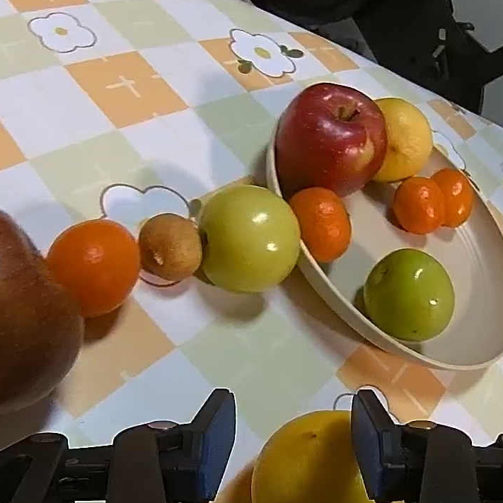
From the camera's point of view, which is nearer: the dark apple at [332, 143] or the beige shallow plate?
The dark apple
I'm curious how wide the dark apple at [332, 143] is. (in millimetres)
58 millimetres
